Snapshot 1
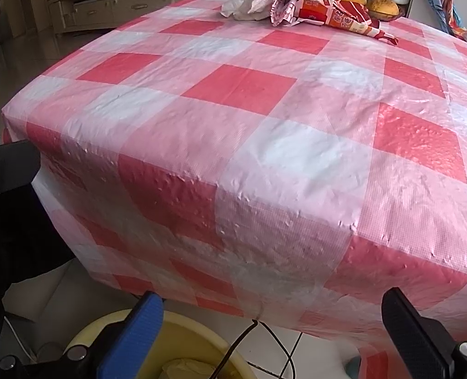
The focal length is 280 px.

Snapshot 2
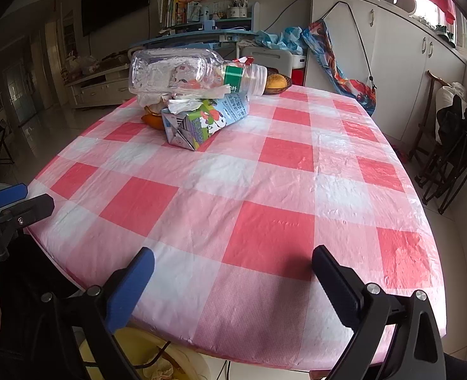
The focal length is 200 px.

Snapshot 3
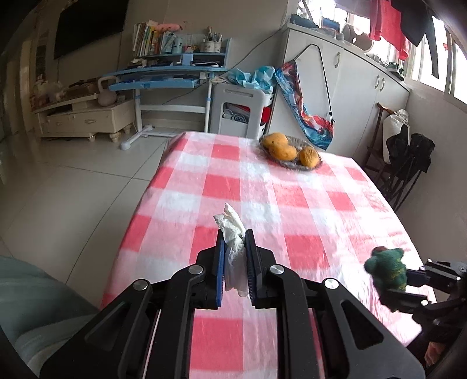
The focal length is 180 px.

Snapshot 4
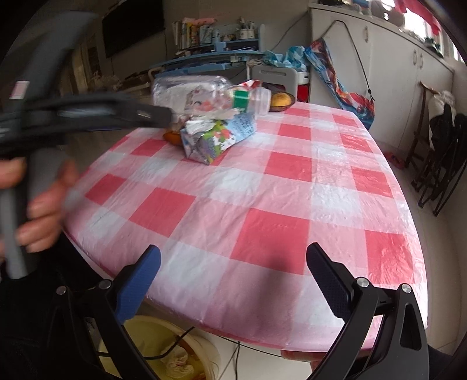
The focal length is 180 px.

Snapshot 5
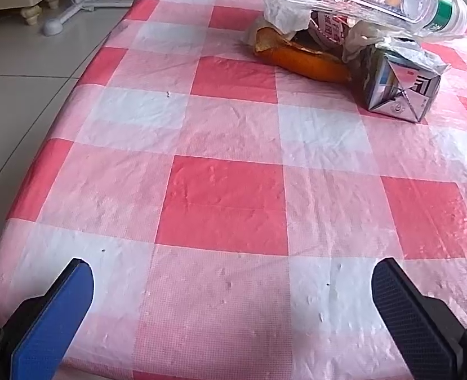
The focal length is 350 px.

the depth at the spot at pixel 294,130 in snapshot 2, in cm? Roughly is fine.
around 25 centimetres
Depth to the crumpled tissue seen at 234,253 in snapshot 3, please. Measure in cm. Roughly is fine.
around 10 centimetres
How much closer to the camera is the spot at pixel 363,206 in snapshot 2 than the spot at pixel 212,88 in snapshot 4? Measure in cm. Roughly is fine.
5 centimetres
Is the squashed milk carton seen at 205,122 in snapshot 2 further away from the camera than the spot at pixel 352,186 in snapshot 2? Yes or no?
yes
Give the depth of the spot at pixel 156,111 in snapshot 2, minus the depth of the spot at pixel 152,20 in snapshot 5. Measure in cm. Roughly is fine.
-4 centimetres
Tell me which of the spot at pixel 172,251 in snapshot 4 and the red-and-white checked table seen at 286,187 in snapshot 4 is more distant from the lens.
the red-and-white checked table seen at 286,187 in snapshot 4
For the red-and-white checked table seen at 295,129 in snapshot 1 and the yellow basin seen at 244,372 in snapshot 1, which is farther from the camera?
the yellow basin
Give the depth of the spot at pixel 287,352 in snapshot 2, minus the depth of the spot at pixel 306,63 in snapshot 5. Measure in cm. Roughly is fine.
-16 centimetres
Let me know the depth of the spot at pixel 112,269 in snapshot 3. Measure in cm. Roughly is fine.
around 14 centimetres
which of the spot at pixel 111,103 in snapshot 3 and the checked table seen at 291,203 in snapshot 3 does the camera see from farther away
the spot at pixel 111,103 in snapshot 3
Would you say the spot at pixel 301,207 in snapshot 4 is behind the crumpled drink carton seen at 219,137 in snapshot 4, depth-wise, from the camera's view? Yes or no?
no
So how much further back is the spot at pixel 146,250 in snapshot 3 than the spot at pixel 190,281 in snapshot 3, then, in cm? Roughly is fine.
around 10 centimetres
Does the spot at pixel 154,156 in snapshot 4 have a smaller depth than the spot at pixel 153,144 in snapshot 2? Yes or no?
no
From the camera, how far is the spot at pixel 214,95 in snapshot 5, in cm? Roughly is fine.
around 22 centimetres
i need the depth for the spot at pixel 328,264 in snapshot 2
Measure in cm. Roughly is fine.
around 9 centimetres
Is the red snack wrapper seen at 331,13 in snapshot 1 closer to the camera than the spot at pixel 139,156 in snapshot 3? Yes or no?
yes
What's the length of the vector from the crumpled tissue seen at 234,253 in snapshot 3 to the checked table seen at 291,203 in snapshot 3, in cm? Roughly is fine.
around 19 centimetres
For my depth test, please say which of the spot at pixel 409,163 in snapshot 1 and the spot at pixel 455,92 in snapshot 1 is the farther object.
the spot at pixel 455,92 in snapshot 1
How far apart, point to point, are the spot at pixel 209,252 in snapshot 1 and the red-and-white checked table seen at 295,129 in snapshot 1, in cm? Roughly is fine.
around 8 centimetres
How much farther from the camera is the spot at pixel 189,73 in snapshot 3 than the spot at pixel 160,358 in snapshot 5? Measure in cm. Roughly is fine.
73 centimetres
